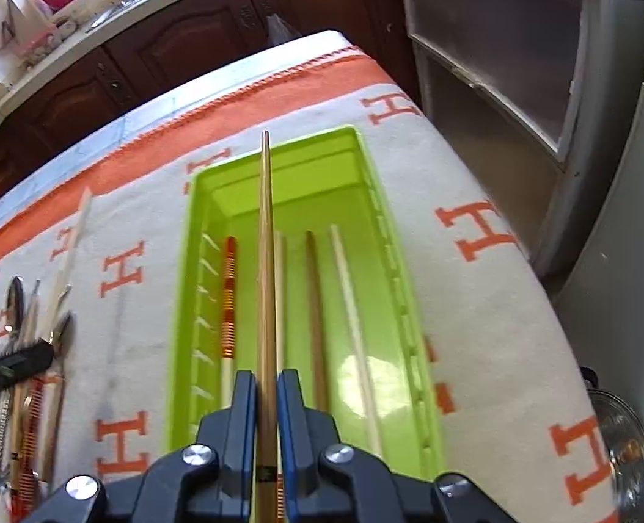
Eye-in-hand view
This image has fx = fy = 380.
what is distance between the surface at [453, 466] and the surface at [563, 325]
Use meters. 0.726 meters.
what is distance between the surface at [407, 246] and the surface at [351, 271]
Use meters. 0.039 meters.
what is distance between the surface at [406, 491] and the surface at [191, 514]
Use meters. 0.047 meters.
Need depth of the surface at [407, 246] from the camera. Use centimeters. 22.7 centimeters.
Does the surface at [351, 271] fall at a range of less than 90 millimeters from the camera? No.
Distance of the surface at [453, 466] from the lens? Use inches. 5.9 inches.
